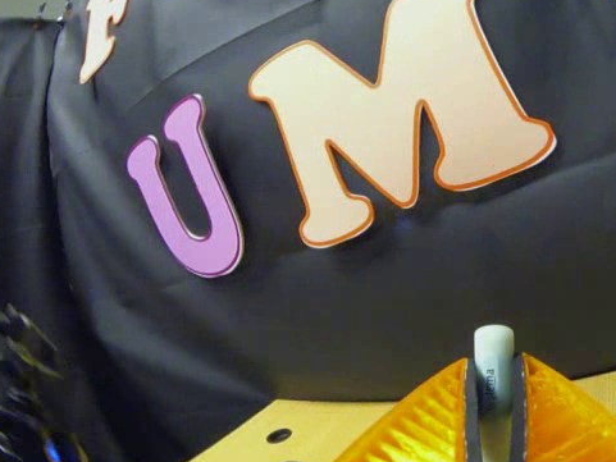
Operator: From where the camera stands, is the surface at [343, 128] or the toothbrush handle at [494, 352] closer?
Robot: The toothbrush handle at [494, 352] is nearer the lens.
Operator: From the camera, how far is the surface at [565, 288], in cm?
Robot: Roughly 42.5 cm from the viewpoint.
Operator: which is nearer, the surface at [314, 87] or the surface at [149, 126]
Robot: The surface at [314, 87] is closest.
